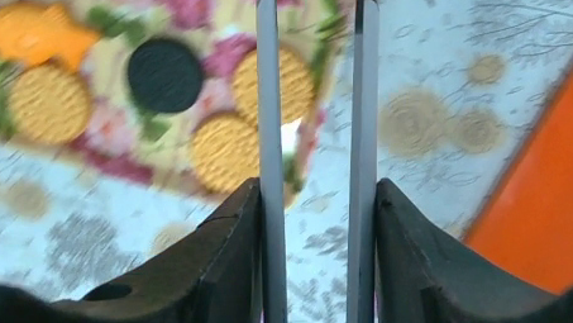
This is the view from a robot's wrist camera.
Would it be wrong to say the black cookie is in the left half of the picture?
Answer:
No.
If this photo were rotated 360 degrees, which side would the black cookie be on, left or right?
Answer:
Left.
